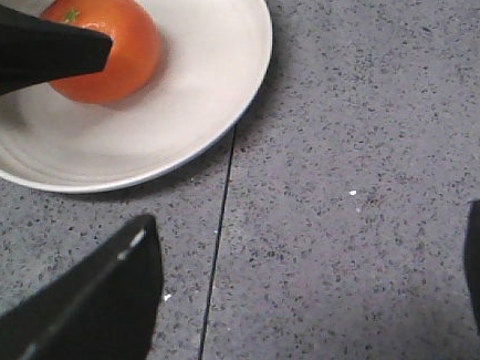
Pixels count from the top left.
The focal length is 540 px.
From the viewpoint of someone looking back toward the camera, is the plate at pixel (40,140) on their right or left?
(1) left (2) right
(2)
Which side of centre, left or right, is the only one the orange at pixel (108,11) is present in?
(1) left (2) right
(1)
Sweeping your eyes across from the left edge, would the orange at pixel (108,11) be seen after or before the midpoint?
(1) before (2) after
(1)
